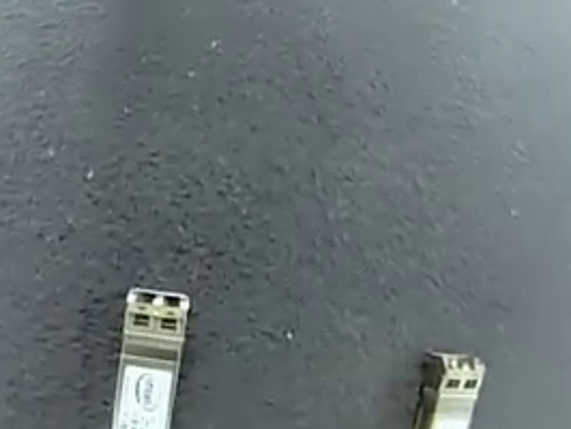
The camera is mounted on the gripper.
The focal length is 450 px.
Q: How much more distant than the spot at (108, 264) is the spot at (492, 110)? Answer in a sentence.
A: It's 0.036 m deeper.
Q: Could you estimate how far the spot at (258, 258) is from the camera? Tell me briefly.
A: Estimated at 0.109 m.
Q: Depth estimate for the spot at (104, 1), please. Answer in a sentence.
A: It's roughly 0.114 m from the lens.
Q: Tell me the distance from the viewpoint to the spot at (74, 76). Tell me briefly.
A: About 0.108 m from the camera.
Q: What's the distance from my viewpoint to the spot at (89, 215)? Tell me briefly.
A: Somewhere near 0.101 m.
